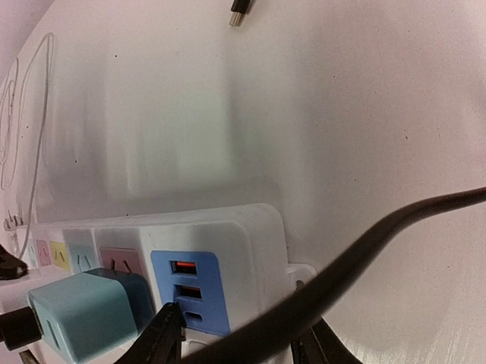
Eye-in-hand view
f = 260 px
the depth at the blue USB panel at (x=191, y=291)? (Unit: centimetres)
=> about 8.9 cm
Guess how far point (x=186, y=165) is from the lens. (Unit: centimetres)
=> about 12.6 cm
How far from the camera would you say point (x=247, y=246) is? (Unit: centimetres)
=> about 7.8 cm
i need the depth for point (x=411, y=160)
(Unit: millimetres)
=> about 78 mm
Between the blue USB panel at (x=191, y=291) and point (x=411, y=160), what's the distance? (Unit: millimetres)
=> about 92 mm
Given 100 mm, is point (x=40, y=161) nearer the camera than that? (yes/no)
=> no
